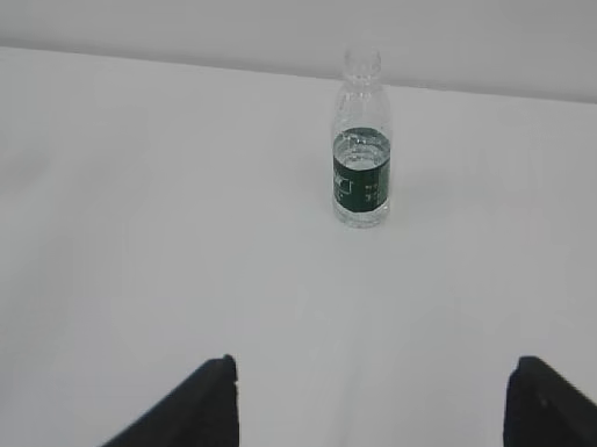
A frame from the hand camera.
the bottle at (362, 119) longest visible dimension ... 17.5 cm.
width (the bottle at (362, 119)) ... 5.4 cm.
